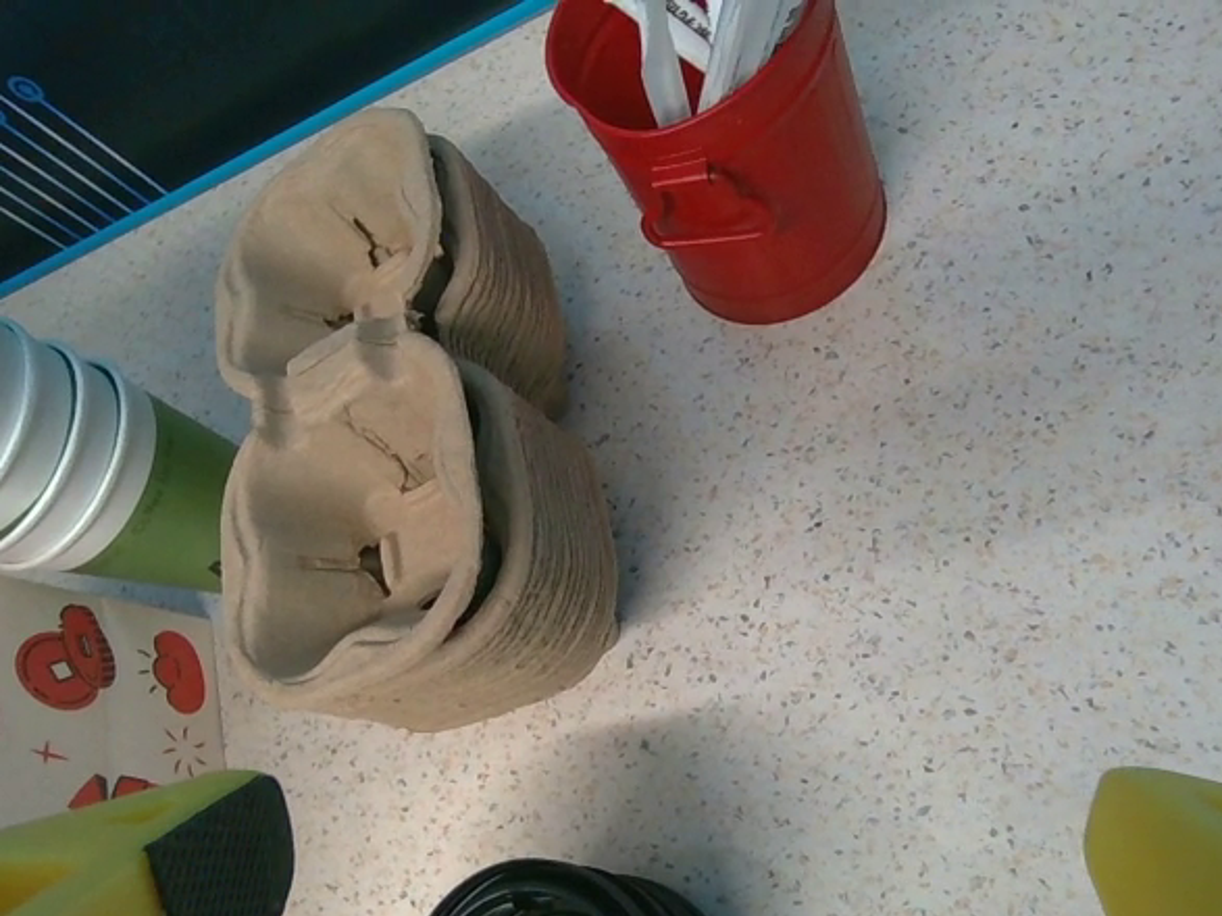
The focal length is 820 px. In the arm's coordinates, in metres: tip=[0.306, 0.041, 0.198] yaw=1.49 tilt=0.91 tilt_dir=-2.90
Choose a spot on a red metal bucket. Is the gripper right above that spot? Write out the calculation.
Red metal bucket: at (760, 192)
Going straight down, the gripper lands at: (912, 829)
Gap right in the image ≈ -0.015 m
Gap up in the image ≈ 0.190 m
Image right, in the arm's axes = (cos(yaw), sin(yaw)) = (cos(1.49), sin(1.49)) = (0.081, 0.997)
Image up, in the arm's axes = (-sin(yaw), cos(yaw)) = (-0.997, 0.081)
Move = gap right * image right + gap up * image up = -0.015 * (0.081, 0.997) + 0.190 * (-0.997, 0.081) = (-0.191, 0.000) m
Target = tip + move = (0.306, 0.041) + (-0.191, 0.000) = (0.115, 0.041) m
Distance to move = sqrt((-0.191)^2 + 0.000^2) = 0.191 m
Lined up (within 0.02 m)? 0.191 >= 0.02, so no
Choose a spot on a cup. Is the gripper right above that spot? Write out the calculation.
Cup: at (34, 373)
Going straight down, the gripper lands at: (912, 829)
Gap right in the image ≈ -0.268 m
Gap up in the image ≈ 0.151 m
Image right, in the arm's axes = (cos(yaw), sin(yaw)) = (cos(1.49), sin(1.49)) = (0.081, 0.997)
Image up, in the arm's axes = (-sin(yaw), cos(yaw)) = (-0.997, 0.081)
Move = gap right * image right + gap up * image up = -0.268 * (0.081, 0.997) + 0.151 * (-0.997, 0.081) = (-0.172, -0.255) m
Target = tip + move = (0.306, 0.041) + (-0.172, -0.255) = (0.134, -0.214) m
Distance to move = sqrt((-0.172)^2 + (-0.255)^2) = 0.308 m
Lined up (within 0.02 m)? 0.308 >= 0.02, so no
